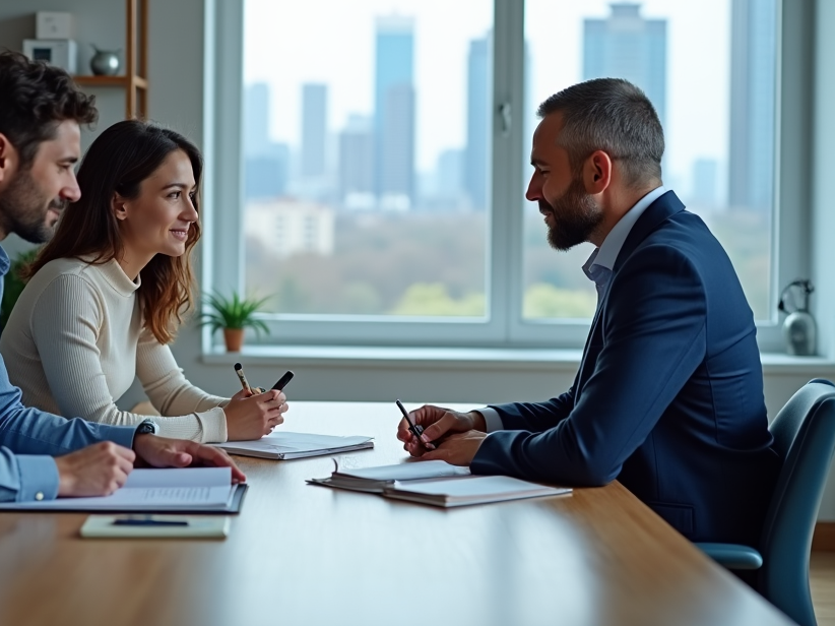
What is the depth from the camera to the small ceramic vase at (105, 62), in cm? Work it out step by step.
Edge pixels: (94, 45), (94, 75)
Real size parallel to the image plane ≈ 10.1 cm
Size in the image = 75 − 45 = 30 px
Focal length ≈ 1160 px
Distance from the camera = focal length × real size ÷ size in the image = 1160 × 10.1 ÷ 30 = 390.5 cm
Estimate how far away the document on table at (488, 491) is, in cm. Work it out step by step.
Edge pixels: (393, 498), (570, 488)
Real size parallel to the image plane ≈ 26.4 cm
Size in the image = √((570 − 393)² + (498 − 488)²) = 177 px
Distance from the camera = focal length × real size ÷ size in the image = 1160 × 26.4 ÷ 177 = 173.0 cm
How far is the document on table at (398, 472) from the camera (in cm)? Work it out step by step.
Edge pixels: (311, 478), (464, 475)
Real size parallel to the image plane ≈ 24.0 cm
Size in the image = √((464 − 311)² + (478 − 475)²) = 153 px
Distance from the camera = focal length × real size ÷ size in the image = 1160 × 24.0 ÷ 153 = 182.0 cm
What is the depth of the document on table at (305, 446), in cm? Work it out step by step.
Edge pixels: (218, 445), (373, 445)
Real size parallel to the image plane ≈ 28.3 cm
Size in the image = 373 − 218 = 155 px
Distance from the camera = focal length × real size ÷ size in the image = 1160 × 28.3 ÷ 155 = 211.8 cm
